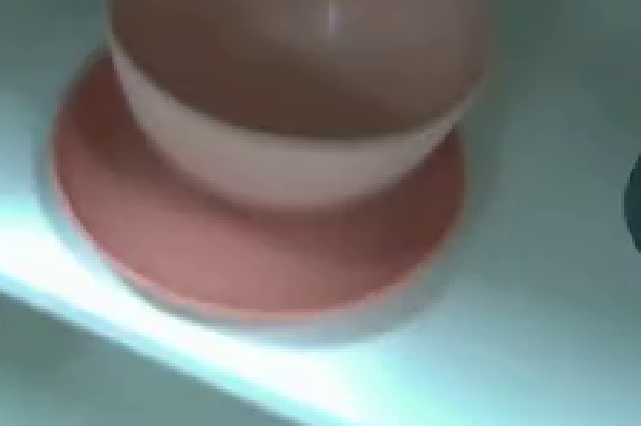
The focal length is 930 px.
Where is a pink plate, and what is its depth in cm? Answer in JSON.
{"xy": [276, 267], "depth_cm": 37.2}
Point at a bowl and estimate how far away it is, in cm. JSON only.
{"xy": [301, 38], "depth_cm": 42.9}
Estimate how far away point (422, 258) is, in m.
0.38
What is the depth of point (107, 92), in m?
0.42
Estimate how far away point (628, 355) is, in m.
0.38
